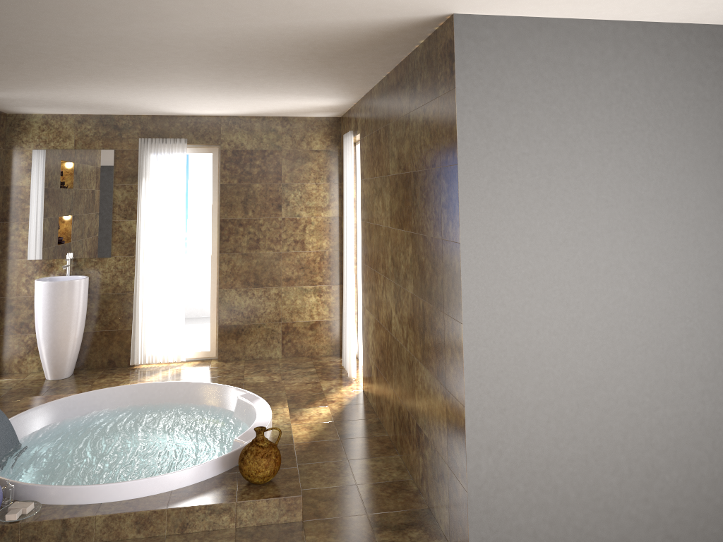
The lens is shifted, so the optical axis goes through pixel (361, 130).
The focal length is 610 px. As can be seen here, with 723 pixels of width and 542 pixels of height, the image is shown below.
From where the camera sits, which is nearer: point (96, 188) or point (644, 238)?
point (644, 238)

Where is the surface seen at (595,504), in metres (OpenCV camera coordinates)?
(1.05, 1.68, 2.75)

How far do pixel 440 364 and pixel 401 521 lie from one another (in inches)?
33.2

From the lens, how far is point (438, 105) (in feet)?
10.2

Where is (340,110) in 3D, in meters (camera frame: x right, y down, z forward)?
(-0.21, -0.20, 6.11)

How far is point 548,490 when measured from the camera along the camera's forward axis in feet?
8.92

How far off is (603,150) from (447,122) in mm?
762

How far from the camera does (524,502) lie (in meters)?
2.70

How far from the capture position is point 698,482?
285cm

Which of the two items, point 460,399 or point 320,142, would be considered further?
point 320,142

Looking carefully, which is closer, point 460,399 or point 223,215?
point 460,399

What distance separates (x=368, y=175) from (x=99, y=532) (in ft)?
9.50

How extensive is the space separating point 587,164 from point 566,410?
1.13 meters

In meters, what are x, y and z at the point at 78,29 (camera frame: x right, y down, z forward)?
(-1.43, -0.51, 3.08)

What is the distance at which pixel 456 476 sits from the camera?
9.18 feet

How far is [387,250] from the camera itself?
4277mm

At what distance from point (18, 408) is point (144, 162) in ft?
8.07

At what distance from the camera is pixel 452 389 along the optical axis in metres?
2.85

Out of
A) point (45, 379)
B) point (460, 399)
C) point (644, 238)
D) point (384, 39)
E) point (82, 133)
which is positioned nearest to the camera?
point (460, 399)

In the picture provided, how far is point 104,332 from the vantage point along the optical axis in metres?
5.99

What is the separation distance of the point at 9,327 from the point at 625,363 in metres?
5.56

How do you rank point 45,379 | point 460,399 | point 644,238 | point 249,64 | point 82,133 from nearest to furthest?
point 460,399
point 644,238
point 249,64
point 45,379
point 82,133

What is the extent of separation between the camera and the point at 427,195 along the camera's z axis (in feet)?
10.8
